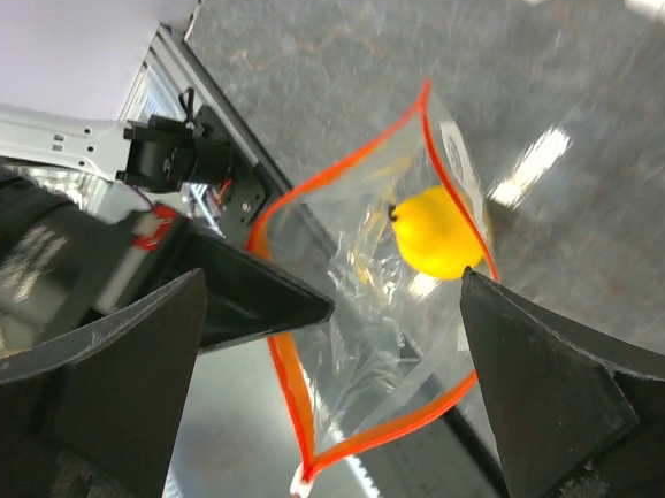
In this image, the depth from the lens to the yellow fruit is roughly 32.7 centimeters.
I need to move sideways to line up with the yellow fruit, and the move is 7.4 centimeters to the right.
